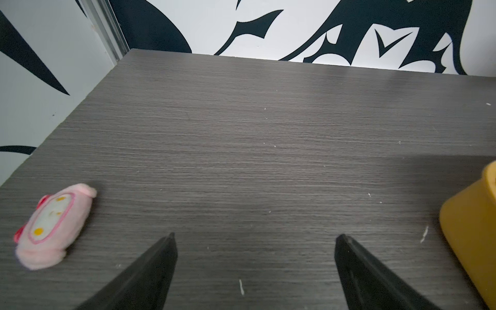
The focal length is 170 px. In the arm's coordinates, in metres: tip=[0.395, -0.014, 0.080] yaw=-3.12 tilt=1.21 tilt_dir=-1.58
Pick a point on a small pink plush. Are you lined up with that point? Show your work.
Small pink plush: at (50, 230)
Where the gripper would land, going straight down: (245, 272)
Error right in the image ≈ -0.153 m
Error up in the image ≈ 0.020 m
Image right, in the arm's axes = (cos(yaw), sin(yaw)) = (cos(-3.12), sin(-3.12)) = (-1.000, -0.022)
Image up, in the arm's axes = (-sin(yaw), cos(yaw)) = (0.022, -1.000)
Move = error right × image right + error up × image up = -0.153 × (-1.000, -0.022) + 0.020 × (0.022, -1.000) = (0.153, -0.017) m
New position = tip + move = (0.395, -0.014) + (0.153, -0.017) = (0.548, -0.031) m
Length of the move = √(0.153² + (-0.017)²) = 0.154 m
Lined up (within 0.02 m)? 0.154 ≥ 0.02, so no
